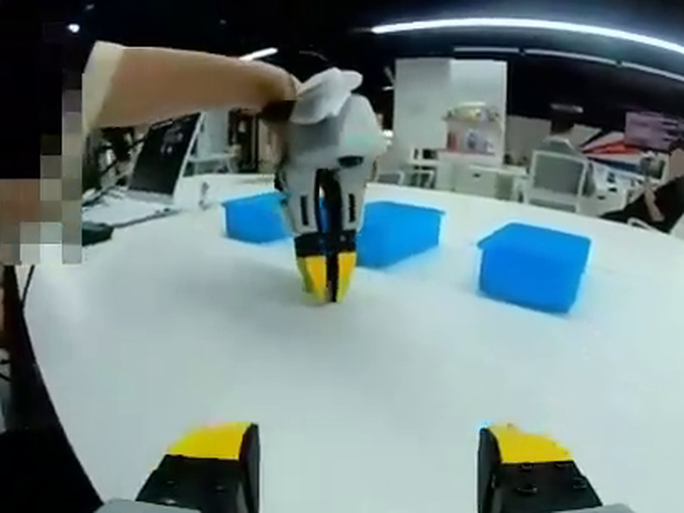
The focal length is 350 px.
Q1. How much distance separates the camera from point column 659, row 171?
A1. 79.9 inches.

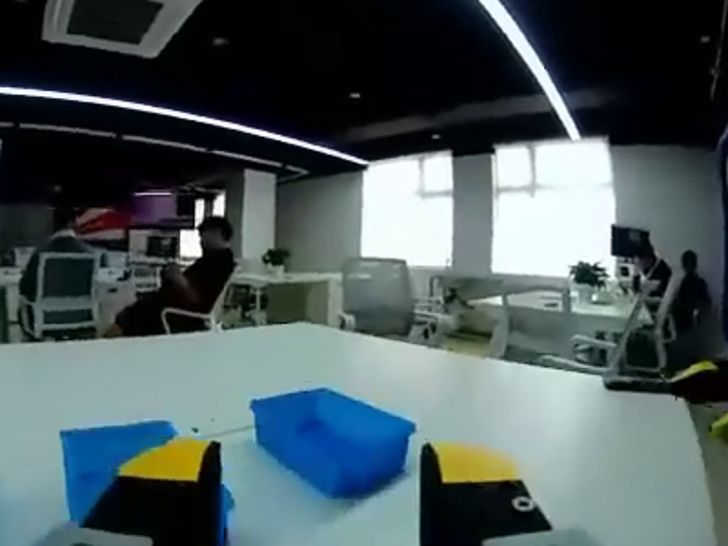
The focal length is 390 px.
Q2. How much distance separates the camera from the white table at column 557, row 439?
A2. 17.8 inches.

